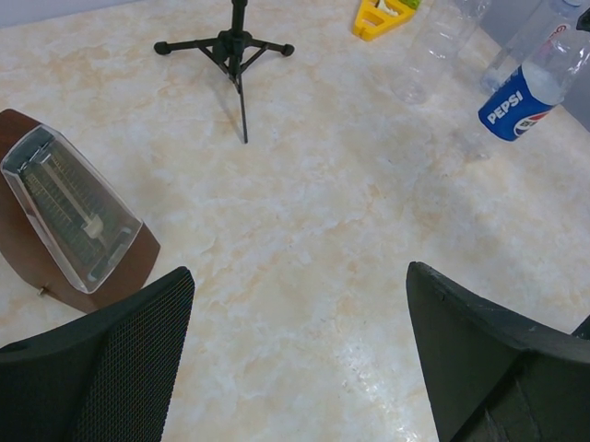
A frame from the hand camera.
Along the image's horizontal axis, which side of the jaws does the blue-and-white label fall on?
Right
The labelled bottle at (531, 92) must be brought in line with the gripper. Does it move left or right in the image?
Left
Does forward motion of 60cm put the gripper's fingertips on the near side of the point level with the blue-and-white label? Answer yes or no.
No
